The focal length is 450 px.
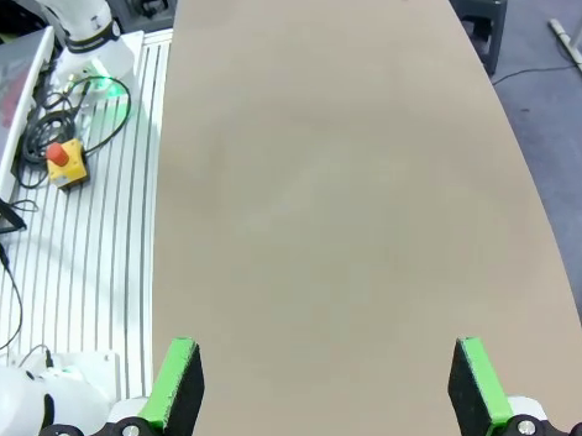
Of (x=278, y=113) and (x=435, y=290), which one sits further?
(x=278, y=113)

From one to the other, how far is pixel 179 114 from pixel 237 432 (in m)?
0.528

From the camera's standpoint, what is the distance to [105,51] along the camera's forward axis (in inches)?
36.44

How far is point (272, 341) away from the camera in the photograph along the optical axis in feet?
1.852

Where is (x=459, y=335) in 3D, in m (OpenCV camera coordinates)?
(0.221, 0.154, 0.548)

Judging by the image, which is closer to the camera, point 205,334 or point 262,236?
point 205,334

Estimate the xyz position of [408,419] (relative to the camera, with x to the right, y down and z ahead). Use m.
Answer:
(0.144, 0.249, 0.503)

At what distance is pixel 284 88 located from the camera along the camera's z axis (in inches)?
30.19

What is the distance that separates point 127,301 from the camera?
0.753 meters

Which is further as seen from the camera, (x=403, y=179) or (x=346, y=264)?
(x=403, y=179)

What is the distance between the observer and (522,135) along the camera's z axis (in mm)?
1766

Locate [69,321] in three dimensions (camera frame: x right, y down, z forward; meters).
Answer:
(-0.410, 0.187, 0.742)

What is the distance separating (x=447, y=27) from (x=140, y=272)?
771 mm

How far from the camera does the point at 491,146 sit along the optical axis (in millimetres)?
683

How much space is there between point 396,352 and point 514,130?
5.243 feet

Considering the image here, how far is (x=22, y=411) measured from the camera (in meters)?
0.437

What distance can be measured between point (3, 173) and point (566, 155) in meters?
2.045

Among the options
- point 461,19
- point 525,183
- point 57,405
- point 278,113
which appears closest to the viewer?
point 57,405

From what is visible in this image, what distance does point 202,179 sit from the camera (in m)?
0.690

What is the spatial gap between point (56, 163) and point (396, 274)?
67.9 centimetres

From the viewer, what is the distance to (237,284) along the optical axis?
0.605m

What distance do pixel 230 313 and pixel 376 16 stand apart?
65.5 cm

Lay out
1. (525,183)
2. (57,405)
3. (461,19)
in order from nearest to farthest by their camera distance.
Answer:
(57,405) < (525,183) < (461,19)
